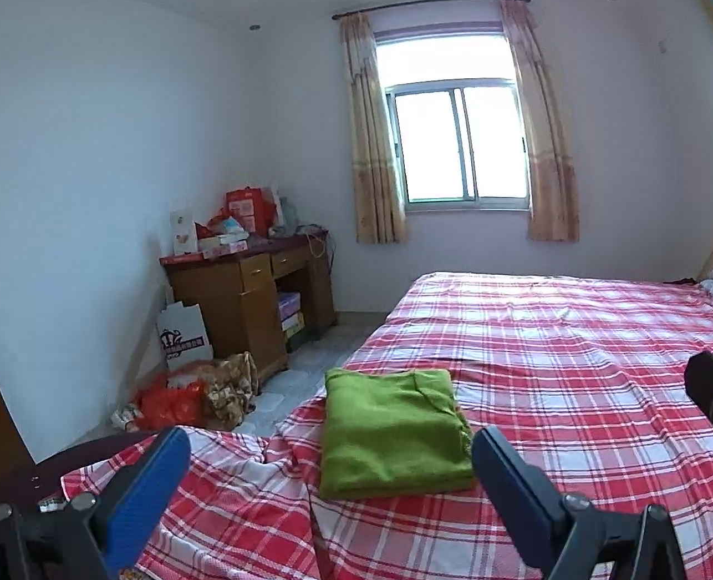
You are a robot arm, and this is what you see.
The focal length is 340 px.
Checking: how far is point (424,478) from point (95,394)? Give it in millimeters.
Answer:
1708 millimeters
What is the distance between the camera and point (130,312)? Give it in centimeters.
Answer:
155.7 centimeters
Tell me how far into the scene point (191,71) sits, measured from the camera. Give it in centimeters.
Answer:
189.2 centimeters
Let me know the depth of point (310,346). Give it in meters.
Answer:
2.361 meters
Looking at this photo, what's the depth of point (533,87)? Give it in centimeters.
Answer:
186.6 centimeters
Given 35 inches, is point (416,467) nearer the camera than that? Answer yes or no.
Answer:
yes
